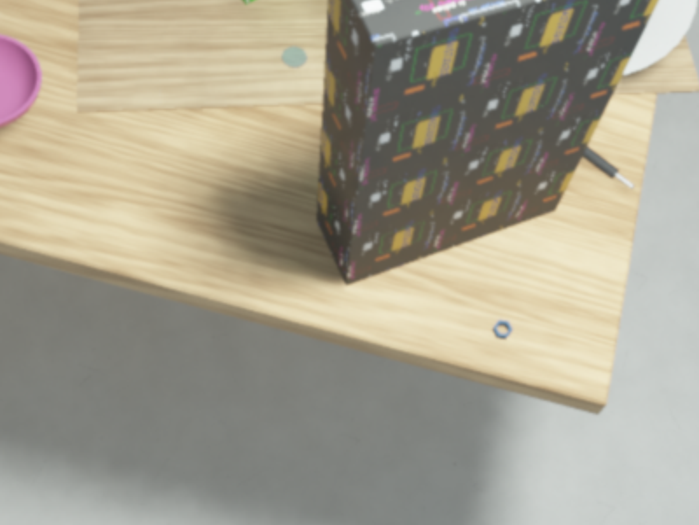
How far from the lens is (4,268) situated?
1.39 meters

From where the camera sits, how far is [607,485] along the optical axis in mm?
1302

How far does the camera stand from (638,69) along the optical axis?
82.3 cm

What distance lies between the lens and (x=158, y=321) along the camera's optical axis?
1372 millimetres

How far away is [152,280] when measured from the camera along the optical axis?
746 millimetres

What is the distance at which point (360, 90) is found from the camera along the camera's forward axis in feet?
1.77

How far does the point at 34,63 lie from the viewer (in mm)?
791

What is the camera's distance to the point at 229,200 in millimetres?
777

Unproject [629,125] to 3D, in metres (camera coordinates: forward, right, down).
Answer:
(0.828, 0.237, -0.117)

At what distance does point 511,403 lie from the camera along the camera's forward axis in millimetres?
1344
